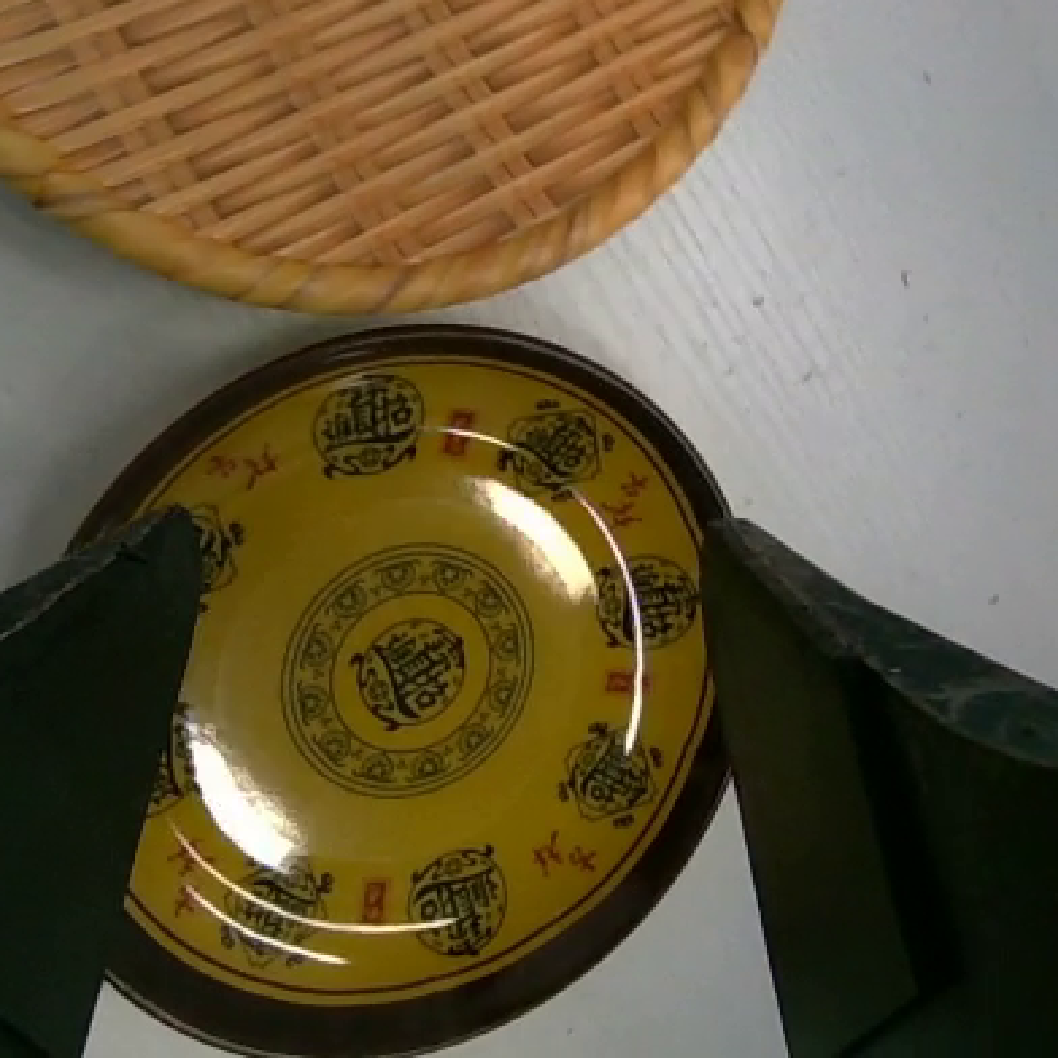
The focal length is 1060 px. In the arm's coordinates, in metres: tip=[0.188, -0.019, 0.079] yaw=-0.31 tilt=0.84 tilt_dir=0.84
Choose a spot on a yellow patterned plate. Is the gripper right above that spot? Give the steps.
Yellow patterned plate: at (443, 762)
Going straight down, the gripper lands at: (325, 469)
Gap right in the picture ≈ 0.025 m
Gap up in the picture ≈ -0.065 m
Picture right, in the arm's axes = (cos(yaw), sin(yaw)) = (cos(-0.31), sin(-0.31)) = (0.952, -0.305)
Picture up, in the arm's axes = (-sin(yaw), cos(yaw)) = (0.305, 0.952)
Move = gap right * picture right + gap up * picture up = 0.025 * (0.952, -0.305) + (-0.065) * (0.305, 0.952) = (0.004, -0.070) m
New position = tip + move = (0.188, -0.019) + (0.004, -0.070) = (0.192, -0.089) m
Distance to move = sqrt(0.004^2 + (-0.070)^2) = 0.070 m
Lined up (within 0.02 m)? 0.070 >= 0.02, so no
